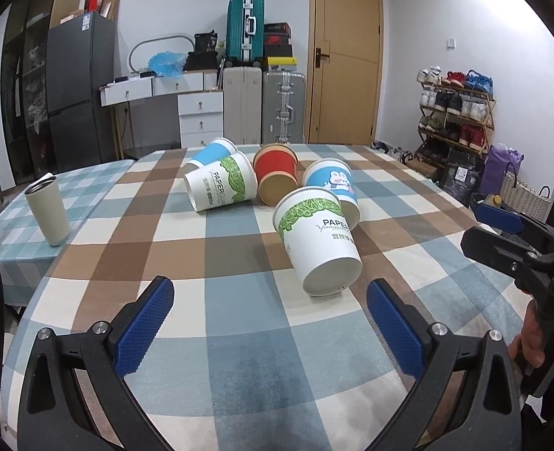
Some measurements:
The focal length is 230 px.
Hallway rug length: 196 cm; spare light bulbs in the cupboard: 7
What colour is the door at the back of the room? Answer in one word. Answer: Brown
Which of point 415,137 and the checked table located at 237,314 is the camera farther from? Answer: Point 415,137
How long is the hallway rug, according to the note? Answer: The hallway rug is 196 cm long.
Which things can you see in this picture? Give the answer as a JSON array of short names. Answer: ["paper cups", "table with a checked covering", "suitcases", "shoe rack", "shoes", "door", "white drawers", "purple bag", "black gripper", "hand"]
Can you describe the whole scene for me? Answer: Several paper cups sit on a table with a brown, blue and white checked covering, some upright or upside down and at least one on its side. Black gripper parts reach in from the bottom and right edges, and a hand shows at the right. Behind the table are suitcases, white drawers, a brown door and a rack full of shoes.
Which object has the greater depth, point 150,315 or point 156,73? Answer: Point 156,73
